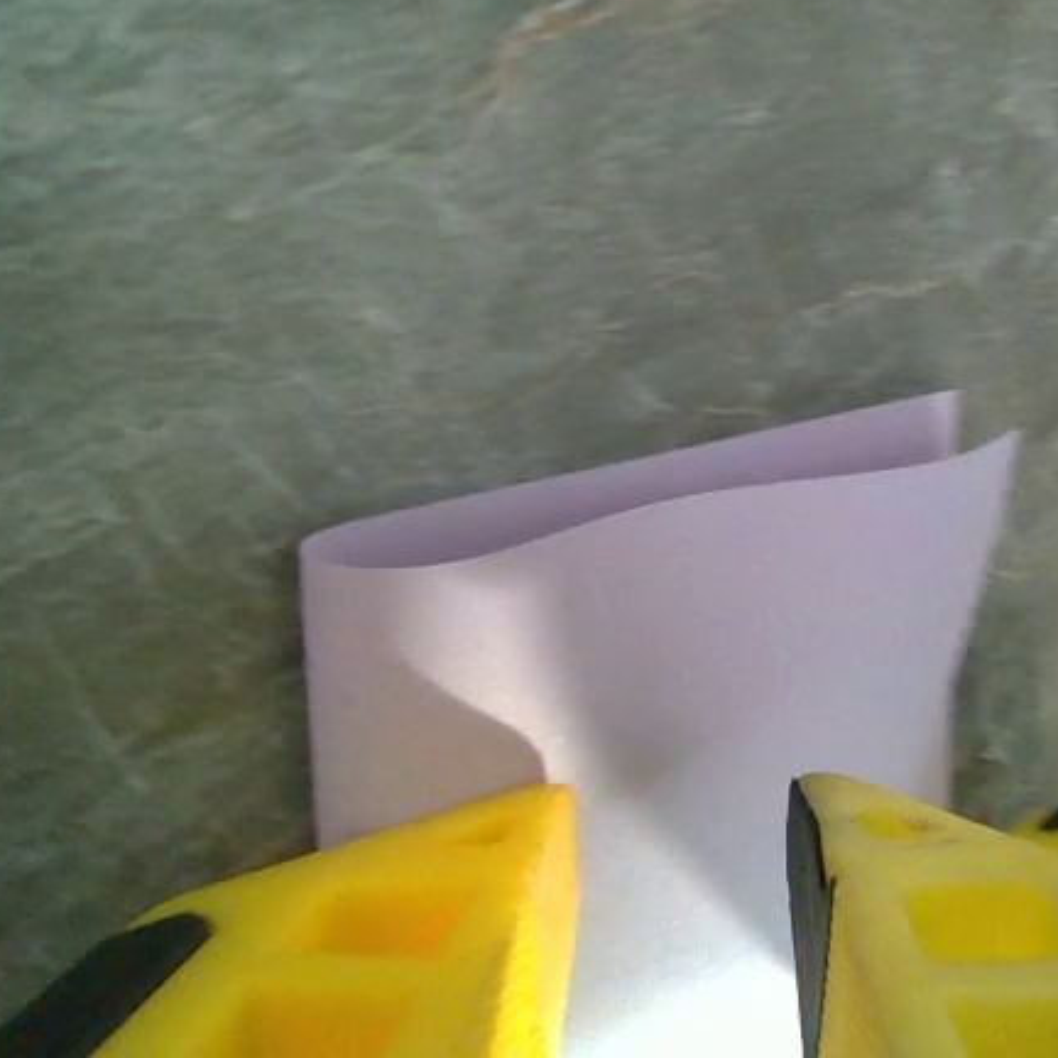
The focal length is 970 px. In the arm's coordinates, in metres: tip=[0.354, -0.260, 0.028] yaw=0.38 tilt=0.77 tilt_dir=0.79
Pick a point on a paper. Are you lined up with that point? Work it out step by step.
Paper: pixel (682, 630)
Where the gripper would land if lowered straight down: (603, 787)
Error right in the picture: about 0.010 m
Error up in the picture: about 0.015 m
Picture right, in the arm's axes = (cos(yaw), sin(yaw)) = (cos(0.38), sin(0.38)) = (0.929, 0.371)
Picture up, in the arm's axes = (-sin(yaw), cos(yaw)) = (-0.371, 0.929)
Move = error right * picture right + error up * picture up = 0.010 * (0.929, 0.371) + 0.015 * (-0.371, 0.929) = (0.004, 0.018) m
Goal = tip + move = (0.354, -0.260) + (0.004, 0.018) = (0.358, -0.242) m
Length of the move = sqrt(0.004^2 + 0.018^2) = 0.018 m
Lined up (within 0.02 m)? 0.018 < 0.02, so yes
